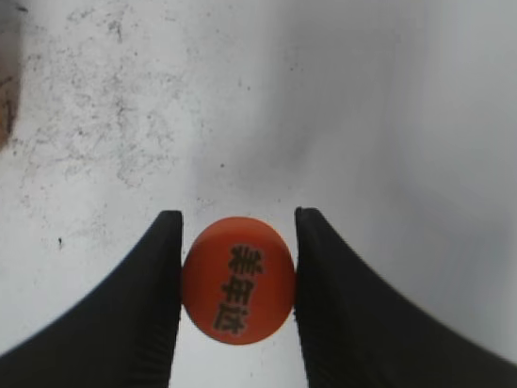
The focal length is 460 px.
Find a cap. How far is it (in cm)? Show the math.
Location: (237, 279)
Opposite edges: (238, 217), (238, 345)
Apparent span = 345 - 217 = 128 px
True span ≈ 2.9 cm
Distance from the camera = focal length · true span / apparent span = 460 · 2.9 / 128 = 10.4 cm
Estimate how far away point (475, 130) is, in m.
0.154
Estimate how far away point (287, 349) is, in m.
0.169
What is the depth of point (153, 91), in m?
0.162
